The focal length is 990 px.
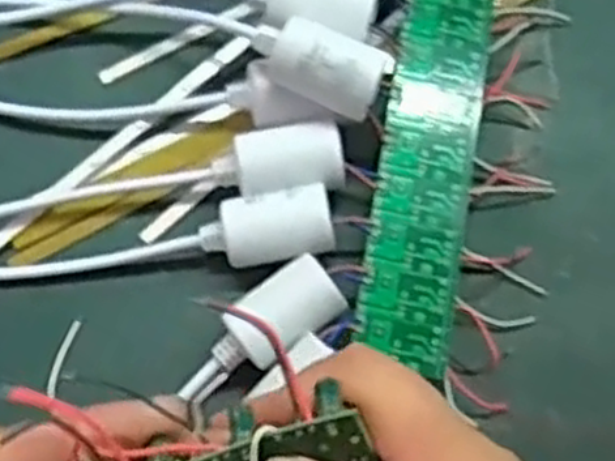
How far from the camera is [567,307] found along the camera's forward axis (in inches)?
16.27

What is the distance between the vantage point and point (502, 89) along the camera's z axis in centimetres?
43.1

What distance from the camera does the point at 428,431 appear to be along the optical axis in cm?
22.2

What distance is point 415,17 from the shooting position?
430 millimetres

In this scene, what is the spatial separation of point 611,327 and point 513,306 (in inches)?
1.69

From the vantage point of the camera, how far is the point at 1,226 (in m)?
0.413

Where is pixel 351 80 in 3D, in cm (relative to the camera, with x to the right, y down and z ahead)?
(1.7, -5.8, 38.5)

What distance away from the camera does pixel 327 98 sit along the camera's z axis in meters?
0.390

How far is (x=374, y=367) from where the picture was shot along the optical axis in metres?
0.229

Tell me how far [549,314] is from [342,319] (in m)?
0.090

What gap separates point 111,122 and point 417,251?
5.72 inches

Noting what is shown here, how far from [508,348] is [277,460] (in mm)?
204

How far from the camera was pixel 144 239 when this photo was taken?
1.345 feet

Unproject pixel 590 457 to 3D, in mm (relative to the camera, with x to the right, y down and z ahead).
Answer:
(114, 92, 393)

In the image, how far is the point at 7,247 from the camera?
41.3 centimetres

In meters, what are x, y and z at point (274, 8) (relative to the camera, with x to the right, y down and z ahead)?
(-0.013, -0.090, 0.408)

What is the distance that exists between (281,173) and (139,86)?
8.7 cm

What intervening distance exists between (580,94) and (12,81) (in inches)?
9.91
